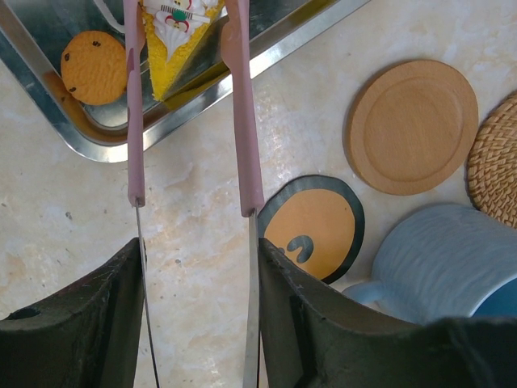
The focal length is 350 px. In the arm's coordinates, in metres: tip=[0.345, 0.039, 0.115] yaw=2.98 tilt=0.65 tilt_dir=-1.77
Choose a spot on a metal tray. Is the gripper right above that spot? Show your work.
Metal tray: pixel (103, 149)
Where the gripper would land: (200, 195)
Gap right in the image ≈ -0.061 m
Gap up in the image ≈ 0.033 m
Image right, in the arm's axes = (cos(yaw), sin(yaw)) = (cos(2.98), sin(2.98)) = (-0.987, 0.161)
Image up, in the arm's axes = (-sin(yaw), cos(yaw)) = (-0.161, -0.987)
Move = gap right · image right + gap up · image up = -0.061 · (-0.987, 0.161) + 0.033 · (-0.161, -0.987) = (0.055, -0.042) m
Target = tip + move = (0.345, 0.039) + (0.055, -0.042) = (0.400, -0.003) m
Distance to move = √(0.055² + (-0.042)²) = 0.069 m
Lined up (within 0.02 m)? 0.069 ≥ 0.02, so no
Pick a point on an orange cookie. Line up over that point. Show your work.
Orange cookie: pixel (94, 67)
Where the gripper would land: (200, 195)
Gap right in the image ≈ -0.065 m
Gap up in the image ≈ 0.083 m
Image right, in the arm's axes = (cos(yaw), sin(yaw)) = (cos(2.98), sin(2.98)) = (-0.987, 0.161)
Image up, in the arm's axes = (-sin(yaw), cos(yaw)) = (-0.161, -0.987)
Move = gap right · image right + gap up · image up = -0.065 · (-0.987, 0.161) + 0.083 · (-0.161, -0.987) = (0.051, -0.092) m
Target = tip + move = (0.345, 0.039) + (0.051, -0.092) = (0.396, -0.053) m
Distance to move = √(0.051² + (-0.092)²) = 0.105 m
Lined up to begin with (within 0.02 m)? 0.105 ≥ 0.02, so no
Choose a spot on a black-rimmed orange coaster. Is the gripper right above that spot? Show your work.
Black-rimmed orange coaster: pixel (312, 226)
Where the gripper would land: (200, 195)
Gap right in the image ≈ 0.081 m
Gap up in the image ≈ -0.022 m
Image right, in the arm's axes = (cos(yaw), sin(yaw)) = (cos(2.98), sin(2.98)) = (-0.987, 0.161)
Image up, in the arm's axes = (-sin(yaw), cos(yaw)) = (-0.161, -0.987)
Move = gap right · image right + gap up · image up = 0.081 · (-0.987, 0.161) + (-0.022) · (-0.161, -0.987) = (-0.076, 0.035) m
Target = tip + move = (0.345, 0.039) + (-0.076, 0.035) = (0.269, 0.074) m
Distance to move = √((-0.076)² + 0.035²) = 0.084 m
Lined up (within 0.02 m)? 0.084 ≥ 0.02, so no
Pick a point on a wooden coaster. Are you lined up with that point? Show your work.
Wooden coaster: pixel (411, 125)
Where the gripper would land: (200, 195)
Gap right in the image ≈ 0.142 m
Gap up in the image ≈ 0.050 m
Image right, in the arm's axes = (cos(yaw), sin(yaw)) = (cos(2.98), sin(2.98)) = (-0.987, 0.161)
Image up, in the arm's axes = (-sin(yaw), cos(yaw)) = (-0.161, -0.987)
Move = gap right · image right + gap up · image up = 0.142 · (-0.987, 0.161) + 0.050 · (-0.161, -0.987) = (-0.148, -0.026) m
Target = tip + move = (0.345, 0.039) + (-0.148, -0.026) = (0.197, 0.013) m
Distance to move = √((-0.148)² + (-0.026)²) = 0.150 m
Lined up (within 0.02 m)? 0.150 ≥ 0.02, so no
